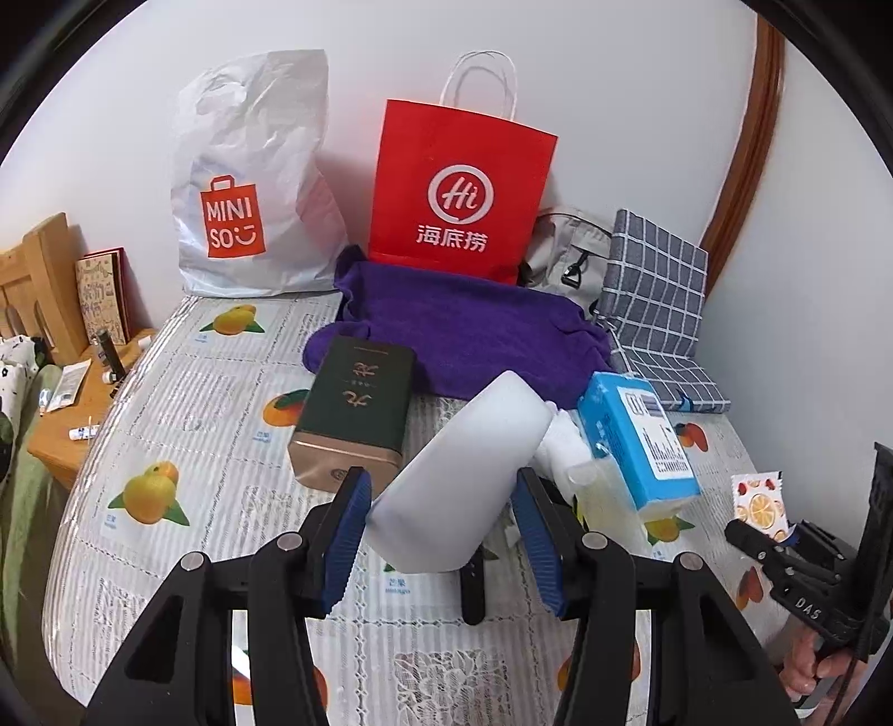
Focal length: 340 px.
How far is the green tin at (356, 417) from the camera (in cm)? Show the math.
True span ~ 7.5 cm
Endpoints: (303, 409), (405, 425)
Apparent span = sqrt((405 - 303)**2 + (425 - 409)**2) = 103 px
Distance = focal length * true span / apparent span = 340 * 7.5 / 103 = 24.8 cm
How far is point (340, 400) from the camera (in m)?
0.244
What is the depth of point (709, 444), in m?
0.392
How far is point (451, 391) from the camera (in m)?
0.342
